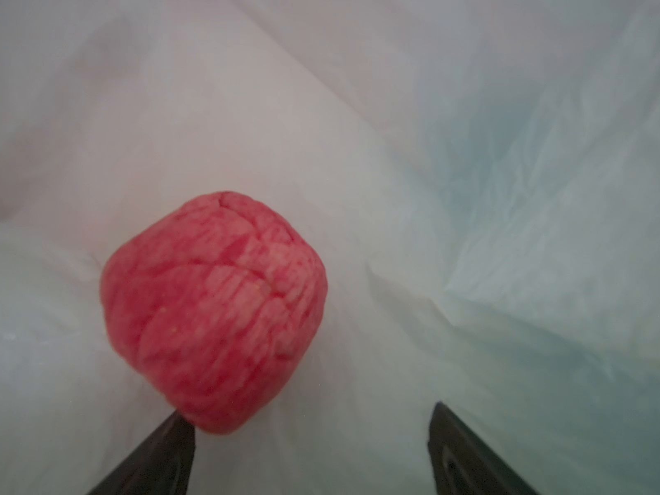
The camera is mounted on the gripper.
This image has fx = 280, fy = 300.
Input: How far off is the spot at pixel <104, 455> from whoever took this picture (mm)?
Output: 88mm.
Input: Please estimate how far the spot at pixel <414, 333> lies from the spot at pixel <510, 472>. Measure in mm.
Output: 78mm.
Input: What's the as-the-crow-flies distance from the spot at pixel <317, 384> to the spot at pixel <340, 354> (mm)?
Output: 17mm.
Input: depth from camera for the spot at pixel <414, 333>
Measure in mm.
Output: 144mm.
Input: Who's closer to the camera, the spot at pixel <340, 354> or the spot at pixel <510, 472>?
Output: The spot at pixel <510, 472>.
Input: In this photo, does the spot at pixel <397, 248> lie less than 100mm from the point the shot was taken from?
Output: No.
